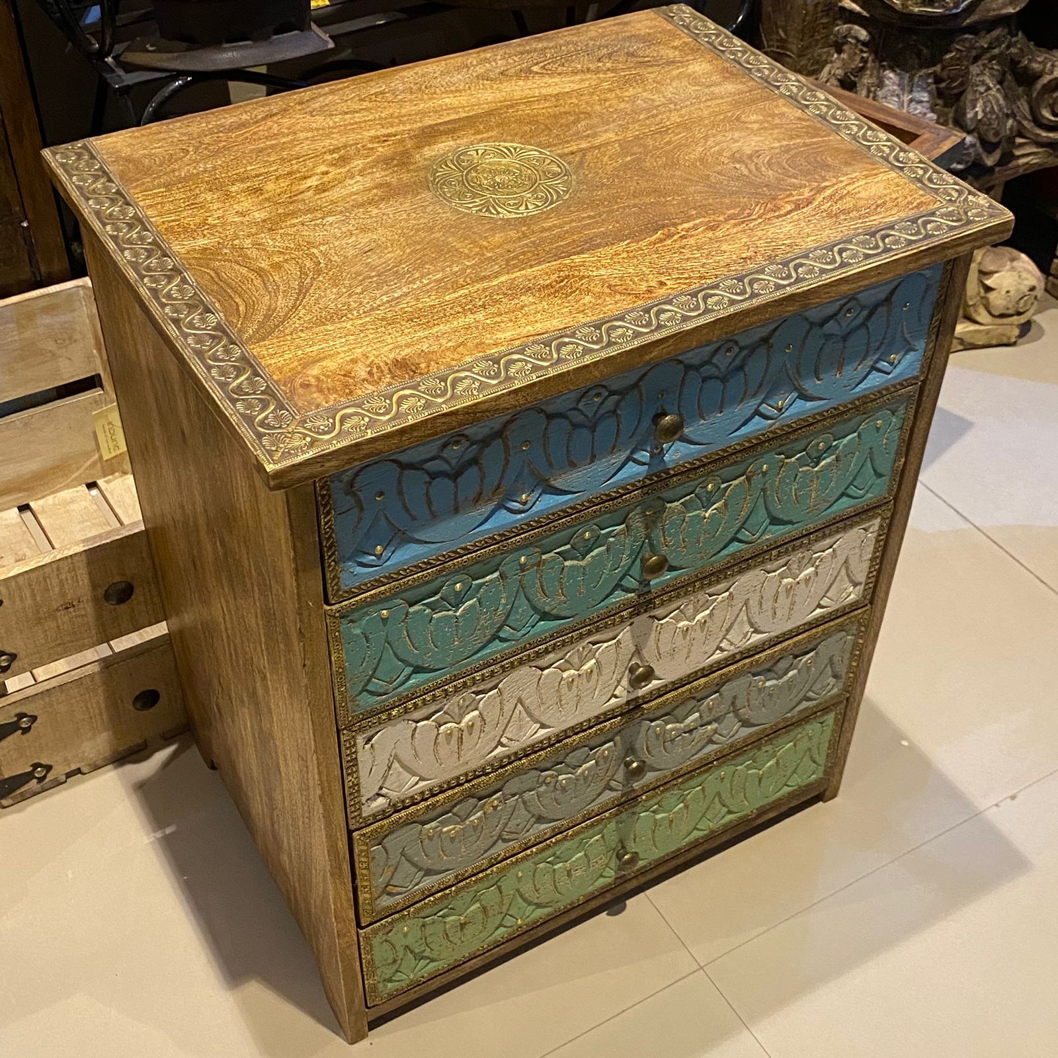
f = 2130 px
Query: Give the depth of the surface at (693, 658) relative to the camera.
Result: Roughly 190.7 centimetres from the viewpoint.
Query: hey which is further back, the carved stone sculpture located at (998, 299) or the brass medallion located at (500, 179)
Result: My answer is the carved stone sculpture.
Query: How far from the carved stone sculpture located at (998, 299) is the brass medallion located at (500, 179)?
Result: It comes to 127.6 centimetres.
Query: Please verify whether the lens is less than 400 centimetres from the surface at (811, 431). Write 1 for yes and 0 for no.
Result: 1
